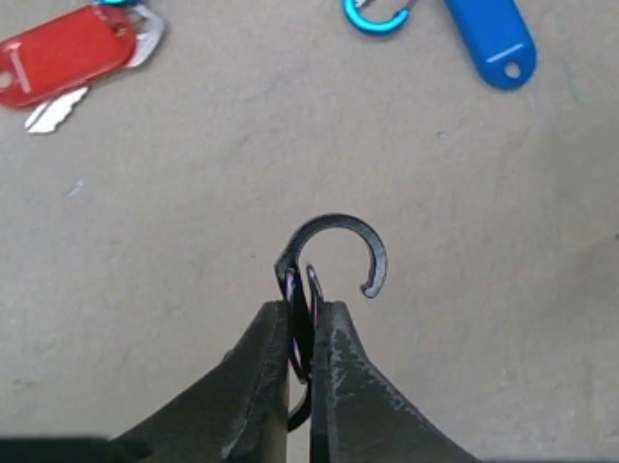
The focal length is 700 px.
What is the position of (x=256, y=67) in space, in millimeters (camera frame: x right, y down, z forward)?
(-17, -53, 224)

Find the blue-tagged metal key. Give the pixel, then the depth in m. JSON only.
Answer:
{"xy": [485, 16], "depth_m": 0.223}

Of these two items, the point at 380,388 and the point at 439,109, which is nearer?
the point at 380,388

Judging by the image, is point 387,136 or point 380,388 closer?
point 380,388

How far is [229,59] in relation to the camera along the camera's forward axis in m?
0.223

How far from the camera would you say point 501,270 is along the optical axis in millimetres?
225

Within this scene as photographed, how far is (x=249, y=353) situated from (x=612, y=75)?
0.180 m

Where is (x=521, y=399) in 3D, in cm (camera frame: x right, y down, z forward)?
(6.9, 5.4, 22.4)

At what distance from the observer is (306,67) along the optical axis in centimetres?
22.5

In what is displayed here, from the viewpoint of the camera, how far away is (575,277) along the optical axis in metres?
0.227

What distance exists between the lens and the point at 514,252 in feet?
0.741

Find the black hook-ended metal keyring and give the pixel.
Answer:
(342, 224)

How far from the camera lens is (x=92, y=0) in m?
0.221

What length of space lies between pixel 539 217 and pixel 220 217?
0.104 meters

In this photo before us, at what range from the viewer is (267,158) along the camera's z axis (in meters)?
0.223

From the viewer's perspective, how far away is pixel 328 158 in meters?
0.224

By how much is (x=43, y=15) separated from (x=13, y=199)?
0.059m

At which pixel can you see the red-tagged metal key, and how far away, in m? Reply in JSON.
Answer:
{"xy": [56, 58], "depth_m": 0.215}

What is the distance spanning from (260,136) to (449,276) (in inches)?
2.98
